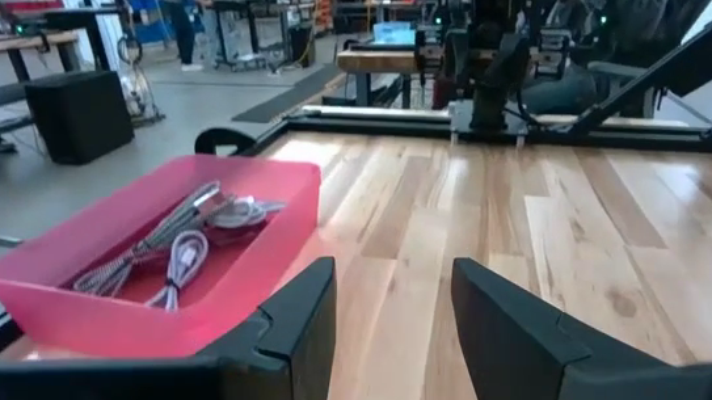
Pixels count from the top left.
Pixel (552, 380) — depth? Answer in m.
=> It's roughly 0.062 meters from the lens.
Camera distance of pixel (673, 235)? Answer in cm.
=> Pixel (673, 235) sits about 42.6 centimeters away.
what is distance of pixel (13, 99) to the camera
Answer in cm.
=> About 301.6 centimeters.
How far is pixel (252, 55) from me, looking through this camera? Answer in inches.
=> Estimated at 197.9 inches.
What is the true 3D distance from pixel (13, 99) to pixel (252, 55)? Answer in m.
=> It's about 2.533 meters.
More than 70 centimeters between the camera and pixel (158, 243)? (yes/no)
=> no
